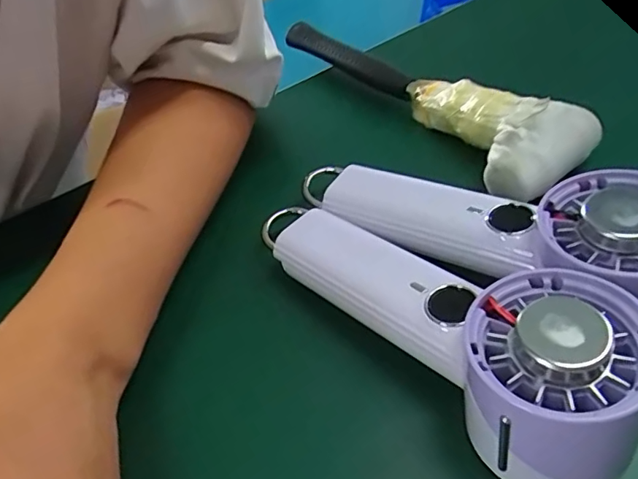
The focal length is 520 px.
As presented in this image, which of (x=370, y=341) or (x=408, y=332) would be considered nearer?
(x=408, y=332)

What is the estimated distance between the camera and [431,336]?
0.21m

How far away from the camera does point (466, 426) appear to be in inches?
8.66

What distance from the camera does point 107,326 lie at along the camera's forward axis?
229 millimetres

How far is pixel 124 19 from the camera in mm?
256

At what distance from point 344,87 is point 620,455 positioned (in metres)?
0.30

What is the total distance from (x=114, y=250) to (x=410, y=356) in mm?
146

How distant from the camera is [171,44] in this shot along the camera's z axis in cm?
28.8

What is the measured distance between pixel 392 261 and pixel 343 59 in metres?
0.22

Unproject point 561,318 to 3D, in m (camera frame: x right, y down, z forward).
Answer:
(0.083, 0.027, 0.180)

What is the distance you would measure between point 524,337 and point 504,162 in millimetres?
141

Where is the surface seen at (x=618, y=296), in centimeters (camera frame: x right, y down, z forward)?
(10.8, 2.1, 19.0)

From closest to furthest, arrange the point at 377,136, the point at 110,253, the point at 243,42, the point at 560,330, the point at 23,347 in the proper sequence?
1. the point at 560,330
2. the point at 23,347
3. the point at 110,253
4. the point at 243,42
5. the point at 377,136

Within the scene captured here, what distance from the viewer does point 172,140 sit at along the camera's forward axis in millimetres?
287

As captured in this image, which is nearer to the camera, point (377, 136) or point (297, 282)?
point (297, 282)

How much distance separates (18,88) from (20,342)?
0.399 feet

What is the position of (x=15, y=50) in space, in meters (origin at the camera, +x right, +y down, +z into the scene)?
(-0.135, -0.084, 0.233)

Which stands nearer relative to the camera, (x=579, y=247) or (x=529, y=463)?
(x=529, y=463)

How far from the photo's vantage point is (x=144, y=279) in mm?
257

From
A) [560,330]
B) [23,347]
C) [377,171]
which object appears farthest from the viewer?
[377,171]

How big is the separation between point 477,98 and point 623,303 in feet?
0.55

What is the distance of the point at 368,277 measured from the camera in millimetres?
249

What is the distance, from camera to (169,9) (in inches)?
9.97
